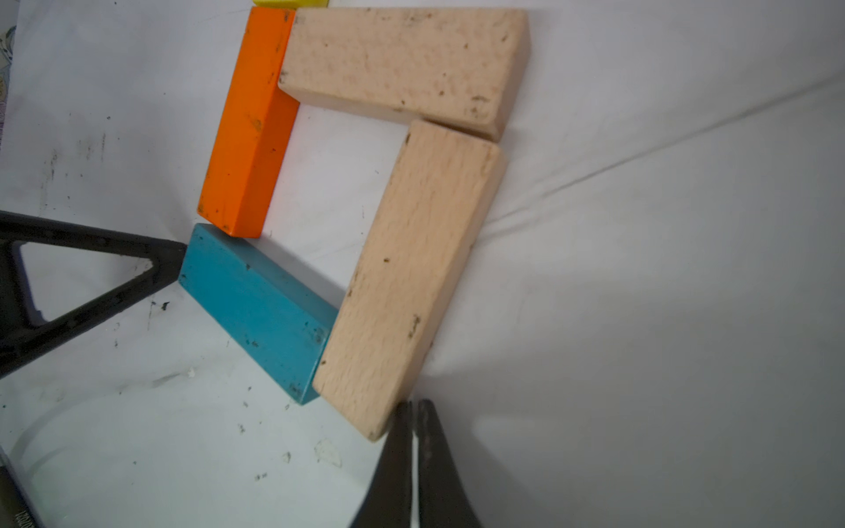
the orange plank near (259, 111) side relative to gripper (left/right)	Left
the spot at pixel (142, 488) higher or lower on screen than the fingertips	Lower
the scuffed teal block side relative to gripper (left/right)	Left
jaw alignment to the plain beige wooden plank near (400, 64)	Left 5 millimeters; up 96 millimeters
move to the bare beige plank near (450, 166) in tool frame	Right 10 millimeters; up 71 millimeters; forward 22 millimeters
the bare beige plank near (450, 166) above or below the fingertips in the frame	Above
